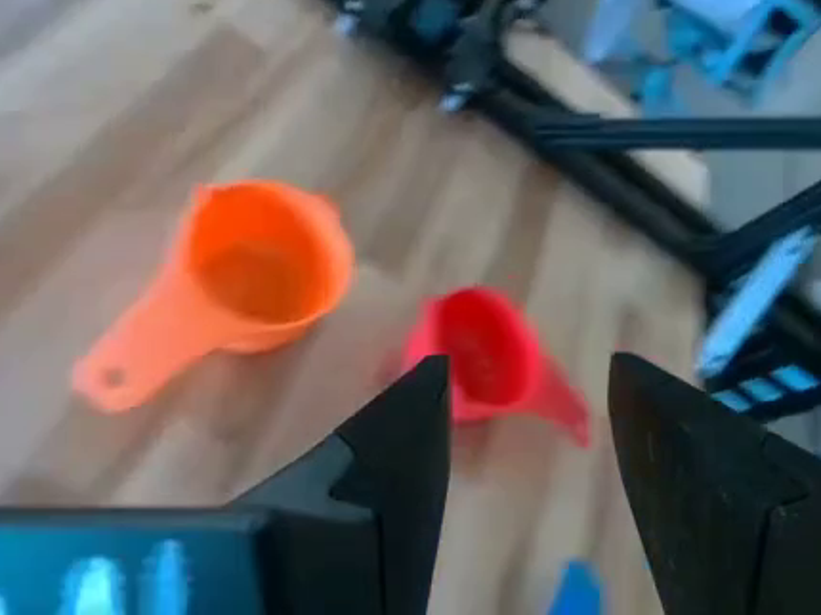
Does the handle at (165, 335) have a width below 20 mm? nope
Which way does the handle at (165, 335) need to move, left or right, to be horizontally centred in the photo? right
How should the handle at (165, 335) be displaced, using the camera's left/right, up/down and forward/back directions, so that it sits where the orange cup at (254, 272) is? right 8 mm, then up 29 mm, then forward 88 mm
